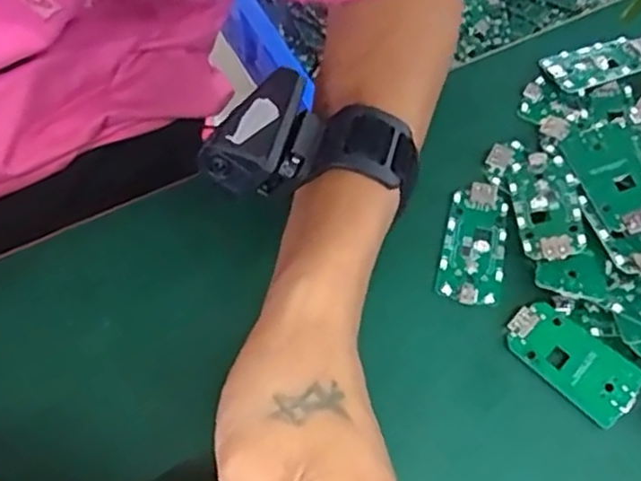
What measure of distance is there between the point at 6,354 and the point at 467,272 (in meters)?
0.222

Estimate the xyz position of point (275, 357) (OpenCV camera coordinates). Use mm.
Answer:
(-15, 40, 240)

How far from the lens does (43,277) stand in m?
0.331

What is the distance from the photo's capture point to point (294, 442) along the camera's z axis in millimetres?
229

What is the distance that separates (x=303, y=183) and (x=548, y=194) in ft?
0.424

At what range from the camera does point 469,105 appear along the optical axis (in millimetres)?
383

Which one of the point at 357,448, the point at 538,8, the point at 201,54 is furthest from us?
the point at 538,8

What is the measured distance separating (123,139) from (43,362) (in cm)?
18.8

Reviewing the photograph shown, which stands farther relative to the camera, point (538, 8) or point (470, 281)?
point (538, 8)

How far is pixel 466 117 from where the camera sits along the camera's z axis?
0.379 m

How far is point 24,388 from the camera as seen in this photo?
0.321m

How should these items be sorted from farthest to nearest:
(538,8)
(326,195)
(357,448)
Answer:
(538,8), (326,195), (357,448)

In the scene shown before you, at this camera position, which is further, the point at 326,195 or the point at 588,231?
the point at 588,231

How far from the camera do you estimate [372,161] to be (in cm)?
28.7

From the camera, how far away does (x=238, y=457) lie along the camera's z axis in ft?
0.753

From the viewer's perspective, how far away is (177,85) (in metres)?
0.492

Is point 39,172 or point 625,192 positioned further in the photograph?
point 39,172

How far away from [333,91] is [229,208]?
0.075 meters

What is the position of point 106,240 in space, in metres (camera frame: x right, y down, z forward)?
(-0.102, 0.000, 0.333)

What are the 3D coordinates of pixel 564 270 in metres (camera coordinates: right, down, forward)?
(0.115, 0.014, 0.325)

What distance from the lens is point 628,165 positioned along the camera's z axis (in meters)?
0.341

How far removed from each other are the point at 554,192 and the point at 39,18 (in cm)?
28.4

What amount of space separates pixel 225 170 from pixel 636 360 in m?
0.207
